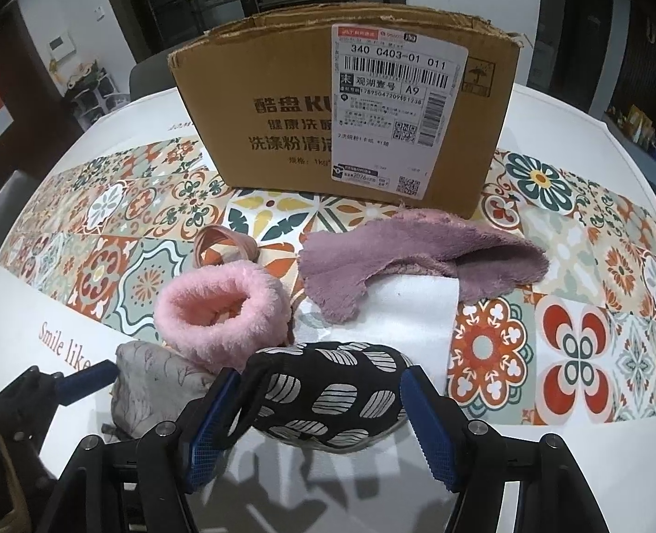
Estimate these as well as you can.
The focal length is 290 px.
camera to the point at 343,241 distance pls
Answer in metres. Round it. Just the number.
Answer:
0.20
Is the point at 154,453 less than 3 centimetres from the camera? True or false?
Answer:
false
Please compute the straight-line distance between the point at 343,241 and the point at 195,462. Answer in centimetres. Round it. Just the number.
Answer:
16
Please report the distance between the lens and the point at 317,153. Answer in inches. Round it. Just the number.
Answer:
8
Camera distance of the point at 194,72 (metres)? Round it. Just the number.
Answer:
0.15
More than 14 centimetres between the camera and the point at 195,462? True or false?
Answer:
false
